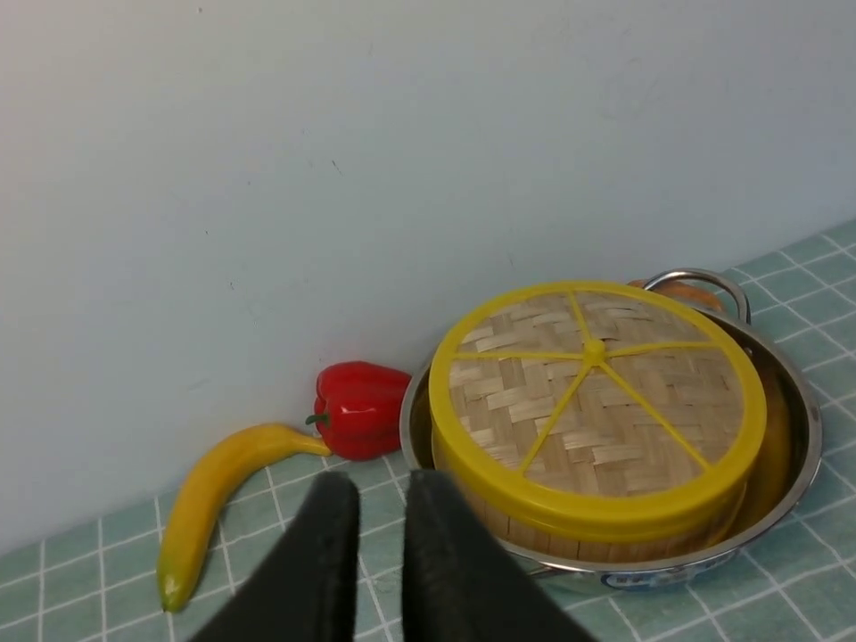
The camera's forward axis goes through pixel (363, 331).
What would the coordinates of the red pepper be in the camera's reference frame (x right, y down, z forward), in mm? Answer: -2, 45, 623
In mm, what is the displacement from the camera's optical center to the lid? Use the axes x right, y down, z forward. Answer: 152, 42, 523
